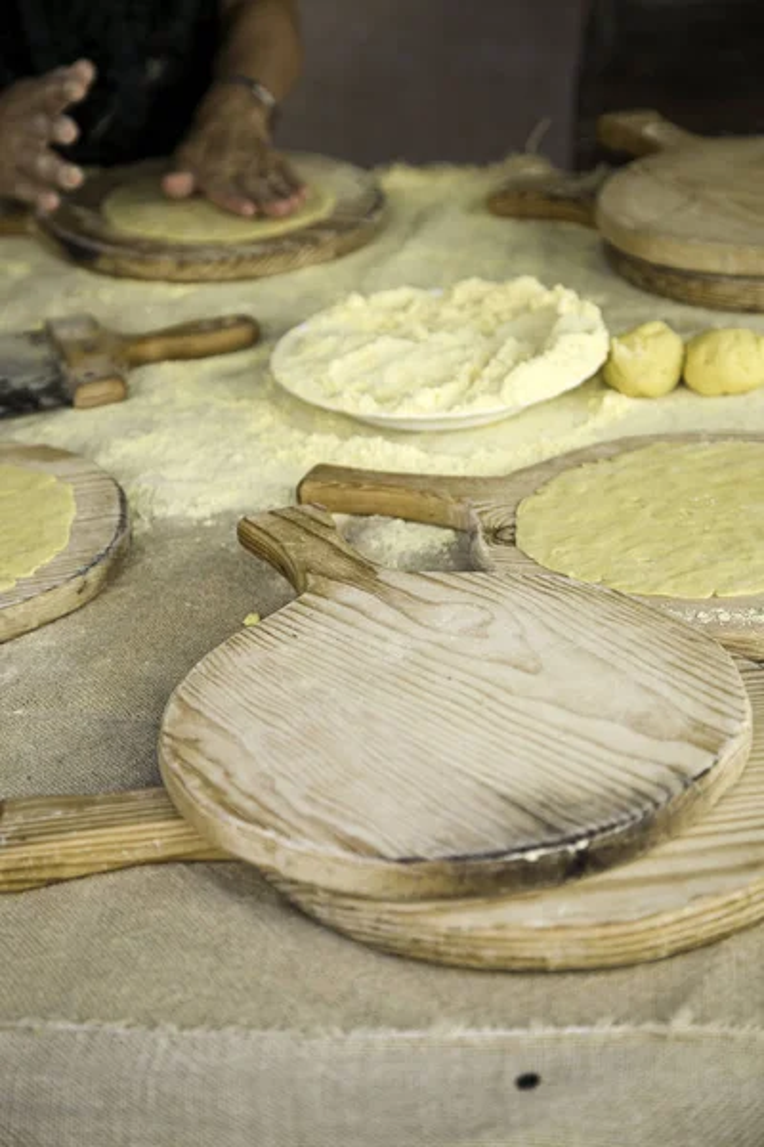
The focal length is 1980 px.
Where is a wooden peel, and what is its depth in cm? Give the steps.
Pixel: (214, 257)
Opposite edges: (50, 238), (382, 218)
Size in pixels = √((382 − 50)² + (238 − 218)²) = 333 px
Physical size ≈ 27.0 cm
Depth = focal length × physical size ÷ size in pixels = 1980 × 27.0 ÷ 333 = 160.5 cm
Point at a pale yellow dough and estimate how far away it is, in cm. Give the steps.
Pixel: (201, 216)
Opposite edges: (104, 213), (325, 216)
Size in pixels = √((325 − 104)² + (216 − 213)²) = 221 px
Physical size ≈ 18.3 cm
Depth = focal length × physical size ÷ size in pixels = 1980 × 18.3 ÷ 221 = 164.0 cm
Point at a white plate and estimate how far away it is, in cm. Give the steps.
Pixel: (405, 419)
Opposite edges: (272, 373), (585, 381)
Size in pixels = √((585 − 272)² + (381 − 373)²) = 313 px
Physical size ≈ 20.3 cm
Depth = focal length × physical size ÷ size in pixels = 1980 × 20.3 ÷ 313 = 128.4 cm
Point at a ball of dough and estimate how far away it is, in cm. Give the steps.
Pixel: (646, 362)
Opposite edges: (608, 383), (680, 341)
Size in pixels = √((680 − 608)² + (383 − 341)²) = 83 px
Physical size ≈ 5.6 cm
Depth = focal length × physical size ÷ size in pixels = 1980 × 5.6 ÷ 83 = 133.6 cm
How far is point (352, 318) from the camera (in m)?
1.391
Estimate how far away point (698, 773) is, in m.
0.922
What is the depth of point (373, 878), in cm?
90.2
